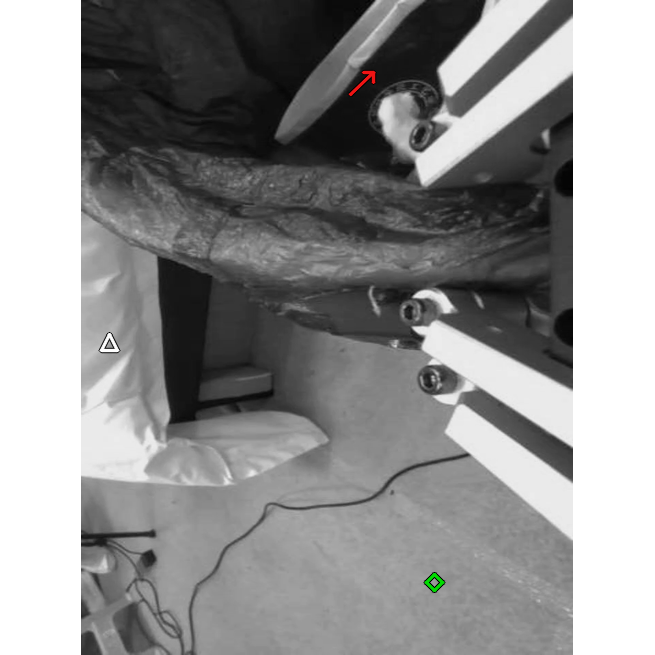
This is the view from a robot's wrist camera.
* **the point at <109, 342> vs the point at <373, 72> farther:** The point at <109, 342>
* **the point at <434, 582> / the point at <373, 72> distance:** 78 cm
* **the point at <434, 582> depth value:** 63 cm
